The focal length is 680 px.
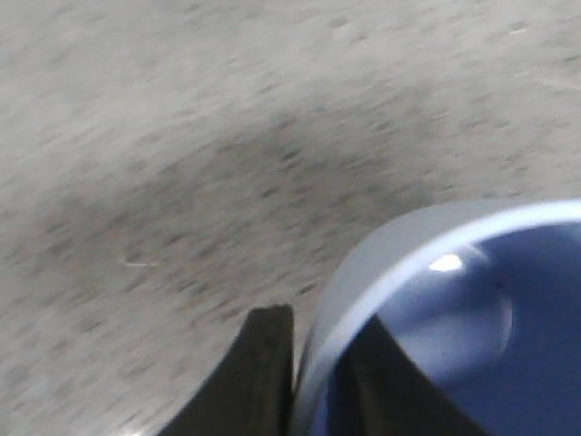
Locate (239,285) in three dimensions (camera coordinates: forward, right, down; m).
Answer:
(0.218, -0.016, 0.021)

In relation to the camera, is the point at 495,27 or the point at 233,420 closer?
the point at 233,420

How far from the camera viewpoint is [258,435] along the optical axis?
0.263 feet

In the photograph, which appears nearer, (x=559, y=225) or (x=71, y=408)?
(x=559, y=225)

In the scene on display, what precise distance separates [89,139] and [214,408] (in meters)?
0.147

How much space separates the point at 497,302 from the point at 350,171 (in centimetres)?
6.4

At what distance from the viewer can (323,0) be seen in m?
0.226

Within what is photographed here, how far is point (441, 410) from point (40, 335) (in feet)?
0.512

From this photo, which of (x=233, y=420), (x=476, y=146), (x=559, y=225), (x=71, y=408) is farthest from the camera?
(x=476, y=146)

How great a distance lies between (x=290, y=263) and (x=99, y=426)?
76 mm

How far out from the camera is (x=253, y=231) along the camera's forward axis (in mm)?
219

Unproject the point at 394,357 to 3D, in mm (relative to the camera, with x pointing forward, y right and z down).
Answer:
(101, 15, 21)

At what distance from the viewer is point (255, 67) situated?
222 mm

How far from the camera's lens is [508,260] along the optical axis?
181mm

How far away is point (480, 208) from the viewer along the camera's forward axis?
105mm

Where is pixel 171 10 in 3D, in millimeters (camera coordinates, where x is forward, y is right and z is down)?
(220, -38, -67)

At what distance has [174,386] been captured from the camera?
21.4 cm

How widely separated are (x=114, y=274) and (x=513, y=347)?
0.120m

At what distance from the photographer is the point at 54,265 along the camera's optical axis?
8.31 inches

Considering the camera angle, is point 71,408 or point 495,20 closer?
point 71,408

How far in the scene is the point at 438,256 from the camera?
9.7 centimetres

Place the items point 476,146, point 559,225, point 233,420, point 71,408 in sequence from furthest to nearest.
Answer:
point 476,146
point 71,408
point 559,225
point 233,420

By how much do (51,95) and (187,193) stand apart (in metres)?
0.052
